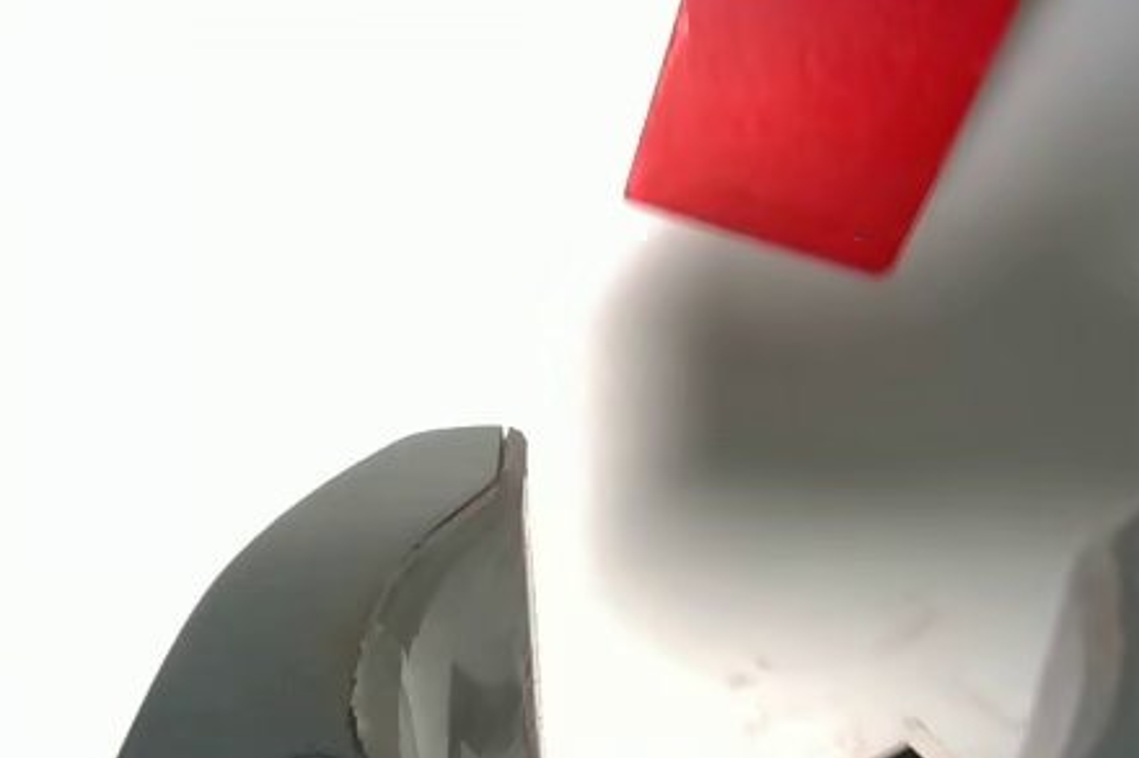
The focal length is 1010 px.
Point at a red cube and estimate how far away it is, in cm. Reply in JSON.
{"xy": [819, 86], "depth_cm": 13.3}
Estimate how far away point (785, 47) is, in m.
0.13
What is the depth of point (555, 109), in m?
0.18
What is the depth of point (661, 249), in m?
0.19
